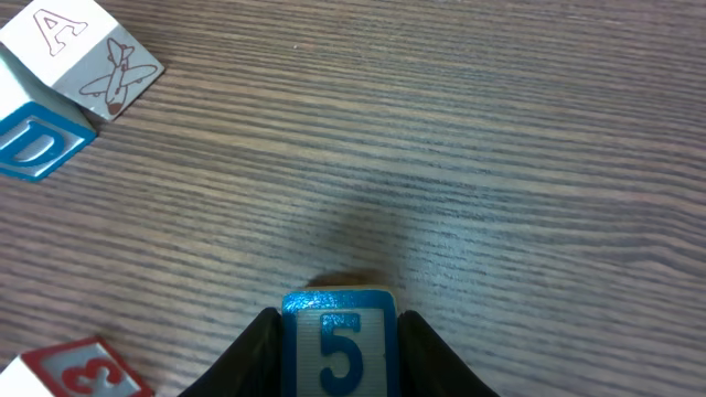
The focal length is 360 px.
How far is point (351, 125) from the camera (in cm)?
13.6
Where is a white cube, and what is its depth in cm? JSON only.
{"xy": [70, 42], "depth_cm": 11.6}
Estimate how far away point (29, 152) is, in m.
0.126
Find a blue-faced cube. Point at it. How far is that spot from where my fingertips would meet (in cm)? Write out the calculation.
Where the fingertips would meet: at (349, 328), depth ≈ 9.5 cm
Blue-faced cube: at (339, 343), depth ≈ 8.2 cm
Ahead = object depth - fingertip depth = 8.2 - 9.5 = -1.3 cm
Right of the fingertips ≈ -0.2 cm
Down from the fingertips ≈ -0.1 cm
Distance = √(ahead² + right² + down²) = √((-1.3)² + (-0.2)² + (-0.1)²) = 1.3 cm
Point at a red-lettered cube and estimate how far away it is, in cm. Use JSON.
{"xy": [77, 368], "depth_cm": 10.6}
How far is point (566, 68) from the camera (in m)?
0.136
